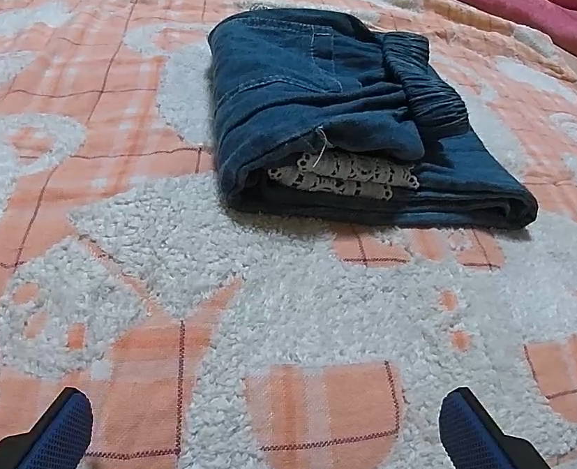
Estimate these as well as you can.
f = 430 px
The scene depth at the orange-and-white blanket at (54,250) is six inches.
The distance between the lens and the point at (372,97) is eight inches.
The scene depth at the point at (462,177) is nine inches.
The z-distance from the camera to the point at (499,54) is twenty inches.
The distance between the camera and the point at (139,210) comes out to seven inches.
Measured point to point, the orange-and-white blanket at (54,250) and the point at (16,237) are one inch apart.
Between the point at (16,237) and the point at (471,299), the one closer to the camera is the point at (16,237).
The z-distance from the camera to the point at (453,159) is ten inches.
